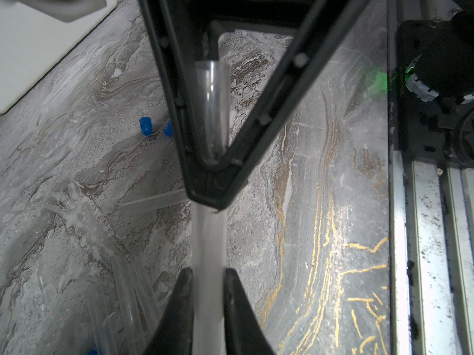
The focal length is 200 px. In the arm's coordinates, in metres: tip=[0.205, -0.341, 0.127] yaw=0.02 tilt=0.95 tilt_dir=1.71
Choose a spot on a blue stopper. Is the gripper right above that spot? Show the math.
Blue stopper: pixel (144, 121)
Where the gripper would land: (212, 281)
Offset right in the picture ~ -0.108 m
Offset up in the picture ~ 0.179 m
Picture right, in the arm's axes = (cos(yaw), sin(yaw)) = (cos(0.02), sin(0.02)) = (1.000, 0.020)
Picture up, in the arm's axes = (-sin(yaw), cos(yaw)) = (-0.020, 1.000)
Move = offset right * picture right + offset up * picture up = -0.108 * (1.000, 0.020) + 0.179 * (-0.020, 1.000) = (-0.112, 0.177) m
New position = tip + move = (0.205, -0.341) + (-0.112, 0.177) = (0.093, -0.164) m
Length of the move = sqrt((-0.112)**2 + 0.177**2) = 0.209 m
Lined up (within 0.02 m)? 0.209 >= 0.02, so no
